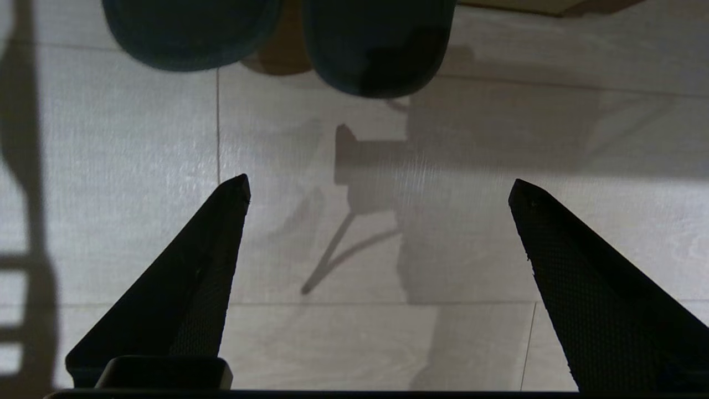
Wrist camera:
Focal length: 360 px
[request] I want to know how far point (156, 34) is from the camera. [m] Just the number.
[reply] 0.145
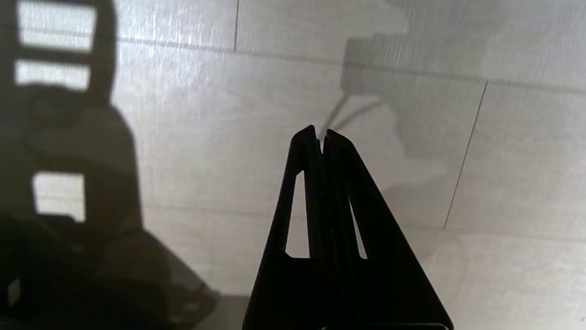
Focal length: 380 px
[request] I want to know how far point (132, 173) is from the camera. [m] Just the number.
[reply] 0.441
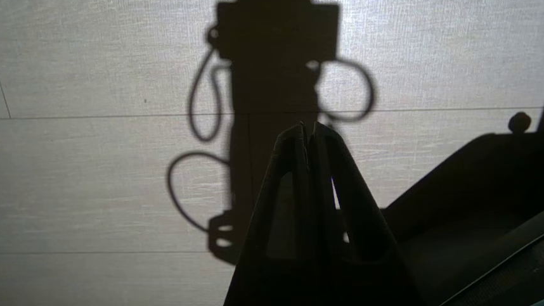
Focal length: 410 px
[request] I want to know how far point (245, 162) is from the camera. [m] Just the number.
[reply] 0.506
